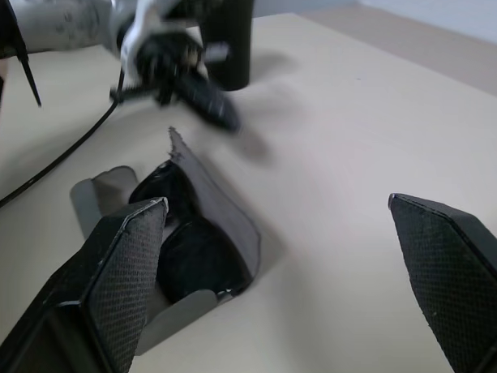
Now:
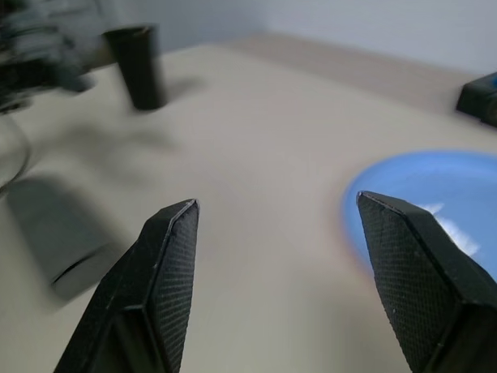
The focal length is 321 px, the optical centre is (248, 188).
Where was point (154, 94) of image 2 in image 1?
[239, 73]
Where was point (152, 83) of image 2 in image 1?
[238, 60]
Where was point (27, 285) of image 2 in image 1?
hidden
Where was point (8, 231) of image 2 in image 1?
[72, 235]
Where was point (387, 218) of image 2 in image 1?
on the gripper
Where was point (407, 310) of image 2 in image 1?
on the gripper
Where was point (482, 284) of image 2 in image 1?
on the gripper
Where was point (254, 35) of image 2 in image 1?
[341, 8]
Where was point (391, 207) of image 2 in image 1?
on the gripper
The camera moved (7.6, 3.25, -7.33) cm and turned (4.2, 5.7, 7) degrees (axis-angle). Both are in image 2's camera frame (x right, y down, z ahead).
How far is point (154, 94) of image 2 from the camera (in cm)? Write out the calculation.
In image 1: (239, 73)
Lens distortion: small
Without the rotation = (239, 73) rotated by (-4.2, -5.7, -7) degrees = (195, 102)
Disparity in x = 195 - 154 = 41 px
Pixels from centre = 195 - 248 = -53 px
Depth = (focal length · move right - pixels from centre · move ahead) / disparity = (321 · 7.6 - (-53) · (-7.33)) / 41 = (2439.6 - 388.49) / 41 = 2051.11 / 41 = 50.0 cm
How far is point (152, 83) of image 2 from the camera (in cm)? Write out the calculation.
In image 1: (238, 60)
Lens distortion: small
Without the rotation = (238, 60) rotated by (-4.2, -5.7, -7) degrees = (193, 89)
Disparity in x = 193 - 152 = 41 px
Pixels from centre = 193 - 248 = -55 px
Depth = (focal length · move right - pixels from centre · move ahead) / disparity = (321 · 7.6 - (-55) · (-7.33)) / 41 = (2439.6 - 403.15) / 41 = 2036.45 / 41 = 49.7 cm
